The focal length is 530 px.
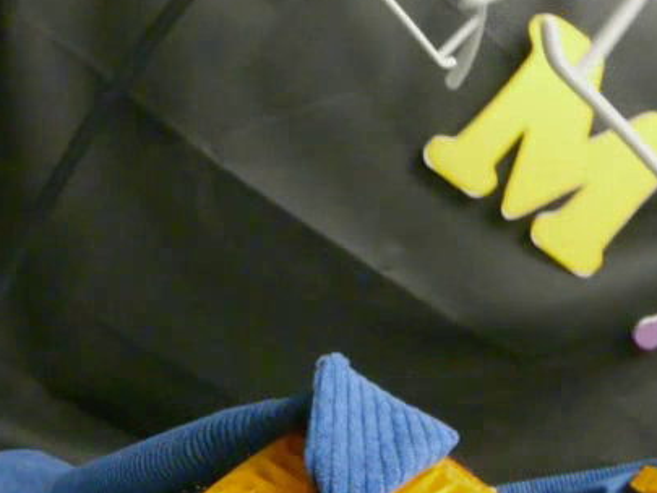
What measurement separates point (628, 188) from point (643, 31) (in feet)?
0.816

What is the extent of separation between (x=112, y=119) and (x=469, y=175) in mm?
453

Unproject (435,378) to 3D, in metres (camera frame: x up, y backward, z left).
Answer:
(-0.225, -0.734, -0.155)

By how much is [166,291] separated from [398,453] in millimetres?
630

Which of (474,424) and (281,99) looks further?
(474,424)

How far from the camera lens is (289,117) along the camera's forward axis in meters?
0.595

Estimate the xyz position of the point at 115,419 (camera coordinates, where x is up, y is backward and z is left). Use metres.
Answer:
(-0.359, -0.830, 0.378)

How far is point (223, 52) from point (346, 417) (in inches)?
21.53

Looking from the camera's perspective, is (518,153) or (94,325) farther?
(94,325)

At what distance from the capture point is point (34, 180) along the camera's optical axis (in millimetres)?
638

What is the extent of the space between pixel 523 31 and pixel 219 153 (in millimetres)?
408

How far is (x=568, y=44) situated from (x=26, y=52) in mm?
696

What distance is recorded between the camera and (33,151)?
0.617m

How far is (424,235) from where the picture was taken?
0.651 m

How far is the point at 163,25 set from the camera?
349 millimetres

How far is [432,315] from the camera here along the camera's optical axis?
0.692 m

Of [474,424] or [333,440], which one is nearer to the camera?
[333,440]

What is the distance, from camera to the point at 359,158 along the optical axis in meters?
0.613

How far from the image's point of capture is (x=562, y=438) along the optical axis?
766 mm

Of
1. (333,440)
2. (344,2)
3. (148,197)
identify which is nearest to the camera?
(333,440)

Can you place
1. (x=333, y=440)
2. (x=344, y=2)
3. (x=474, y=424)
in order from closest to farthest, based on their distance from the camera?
(x=333, y=440) → (x=344, y=2) → (x=474, y=424)

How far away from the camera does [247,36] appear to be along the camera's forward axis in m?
0.554

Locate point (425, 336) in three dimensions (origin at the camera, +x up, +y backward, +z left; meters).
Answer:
(-0.145, -0.707, -0.134)
